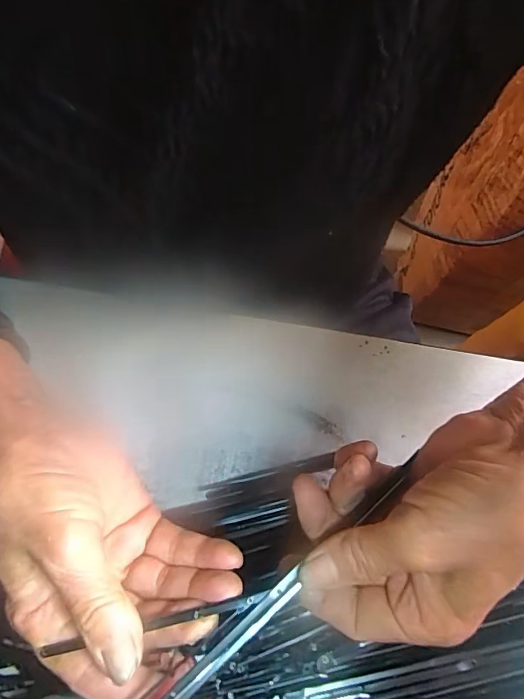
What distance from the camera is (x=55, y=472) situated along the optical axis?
195mm

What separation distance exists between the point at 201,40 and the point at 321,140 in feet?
0.178

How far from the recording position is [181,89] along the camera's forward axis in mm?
158

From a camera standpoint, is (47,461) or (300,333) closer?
(47,461)

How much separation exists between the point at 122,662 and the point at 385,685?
0.121 m

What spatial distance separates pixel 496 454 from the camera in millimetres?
158

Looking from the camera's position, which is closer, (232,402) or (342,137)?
(342,137)

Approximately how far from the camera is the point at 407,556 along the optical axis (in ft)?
0.511

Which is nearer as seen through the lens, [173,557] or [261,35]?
[261,35]

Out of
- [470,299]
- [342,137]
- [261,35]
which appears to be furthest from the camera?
[470,299]

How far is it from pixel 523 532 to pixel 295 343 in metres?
0.177

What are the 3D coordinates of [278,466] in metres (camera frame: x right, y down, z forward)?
(0.010, 0.069, 0.268)

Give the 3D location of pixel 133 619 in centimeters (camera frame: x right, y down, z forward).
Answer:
(-5.1, 10.9, 18.2)

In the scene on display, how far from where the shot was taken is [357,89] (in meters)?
0.163

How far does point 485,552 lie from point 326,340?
0.559 feet

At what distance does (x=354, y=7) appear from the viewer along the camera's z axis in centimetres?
14.4

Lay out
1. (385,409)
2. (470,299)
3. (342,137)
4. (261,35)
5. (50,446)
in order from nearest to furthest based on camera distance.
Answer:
(261,35) < (342,137) < (50,446) < (385,409) < (470,299)

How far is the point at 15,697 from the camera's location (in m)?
0.223

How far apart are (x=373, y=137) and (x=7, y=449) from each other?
0.194 m

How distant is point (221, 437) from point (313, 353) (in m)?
0.079

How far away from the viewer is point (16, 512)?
182mm

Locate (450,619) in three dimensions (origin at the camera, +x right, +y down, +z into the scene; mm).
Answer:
(69, 99, 162)

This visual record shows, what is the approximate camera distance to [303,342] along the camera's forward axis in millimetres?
298
